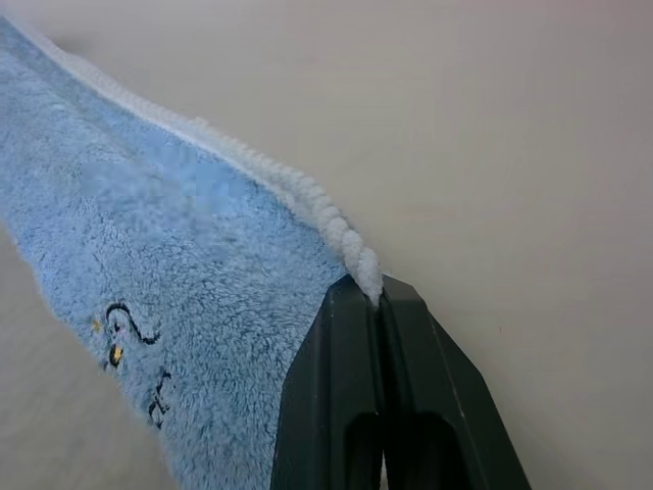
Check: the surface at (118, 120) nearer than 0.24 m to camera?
yes
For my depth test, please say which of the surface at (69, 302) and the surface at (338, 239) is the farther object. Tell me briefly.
the surface at (69, 302)
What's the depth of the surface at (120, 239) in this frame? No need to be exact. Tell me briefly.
It's about 0.12 m away.
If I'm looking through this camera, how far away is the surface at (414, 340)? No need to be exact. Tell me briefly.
It's 0.07 m away.
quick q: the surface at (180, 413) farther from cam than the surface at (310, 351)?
yes
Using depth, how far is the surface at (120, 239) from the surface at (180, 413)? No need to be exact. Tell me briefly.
roughly 0.06 m
